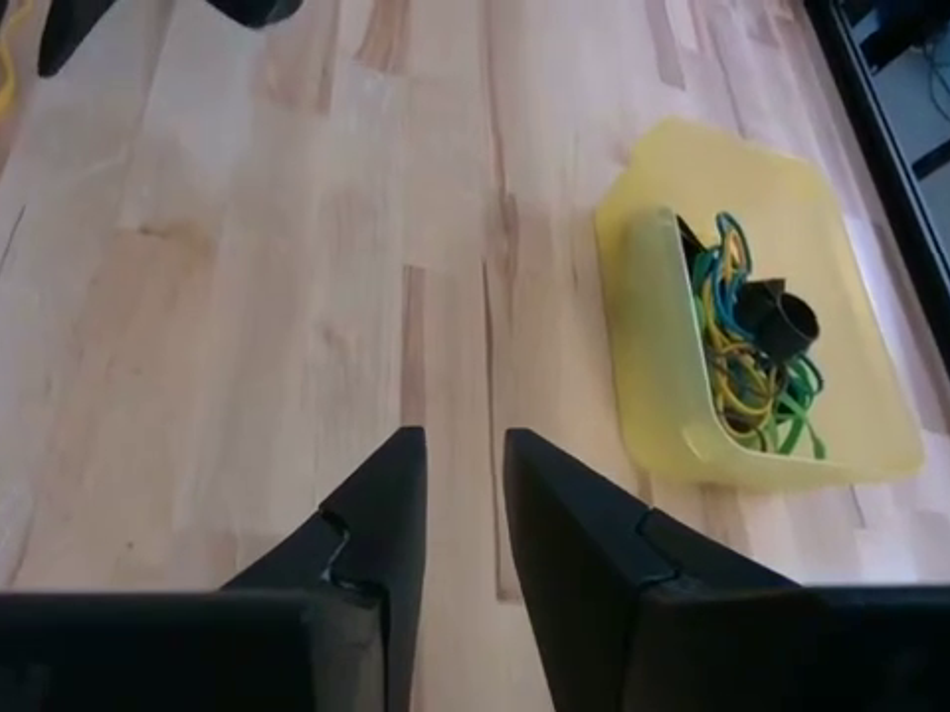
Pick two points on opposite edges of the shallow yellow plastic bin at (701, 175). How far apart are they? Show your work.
Real span ≈ 14.2 cm
Edge pixels: (609, 321), (864, 289)
Span in pixels = sqrt((864 - 609)^2 + (321 - 289)^2) = 257 px
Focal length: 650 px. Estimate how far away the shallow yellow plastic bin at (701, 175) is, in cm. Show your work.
Distance = focal length * real span / span in pixels = 650 * 14.2 / 257 = 35.9 cm
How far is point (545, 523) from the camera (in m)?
0.086
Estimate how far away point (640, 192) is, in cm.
33.5
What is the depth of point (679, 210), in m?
0.380
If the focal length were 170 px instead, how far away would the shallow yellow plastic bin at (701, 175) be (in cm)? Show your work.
Distance = focal length * real span / span in pixels = 170 * 14.2 / 257 = 9.4 cm
